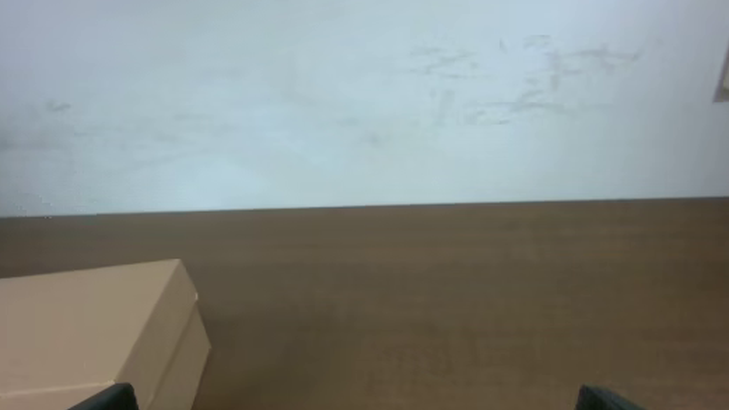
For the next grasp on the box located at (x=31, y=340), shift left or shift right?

left

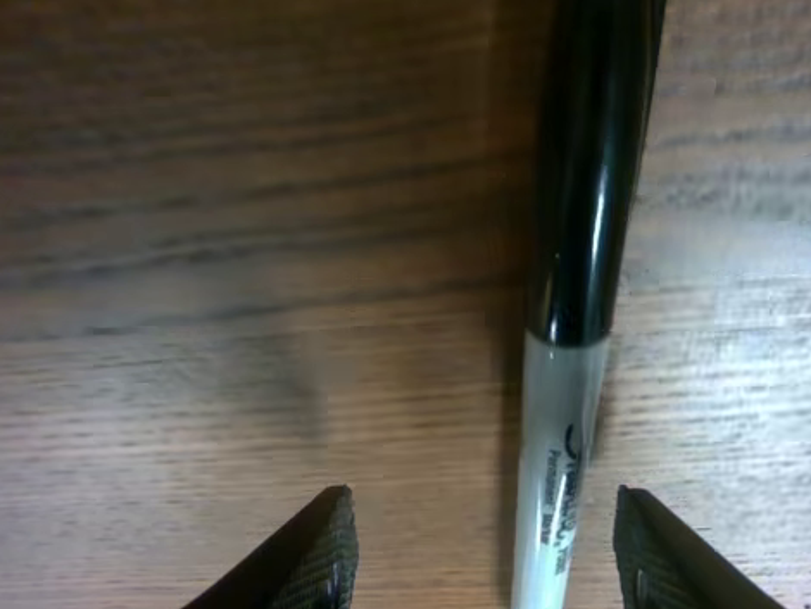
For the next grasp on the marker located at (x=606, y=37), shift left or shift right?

right

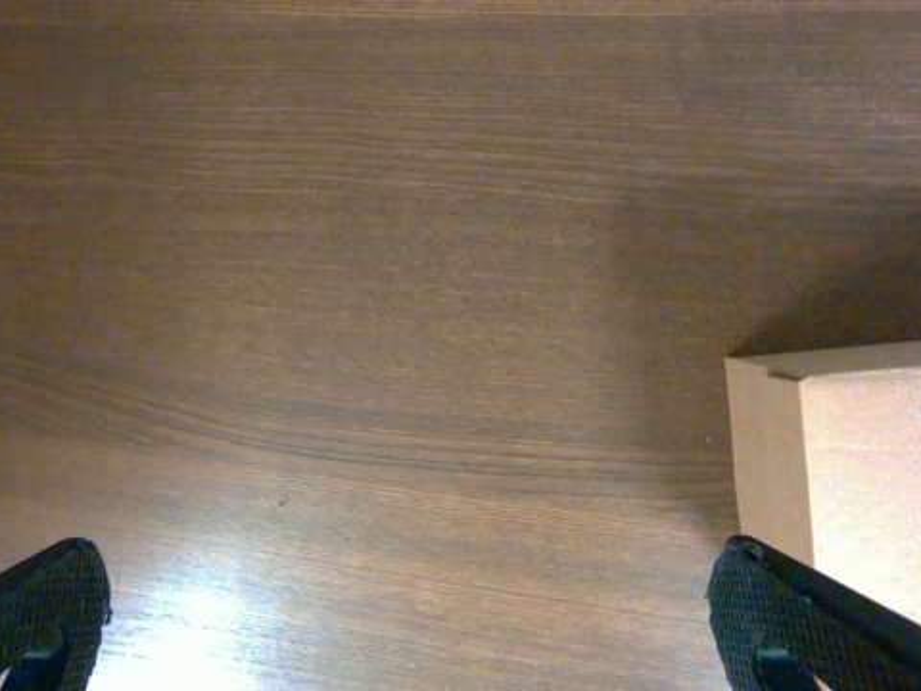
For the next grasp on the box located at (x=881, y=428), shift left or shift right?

right

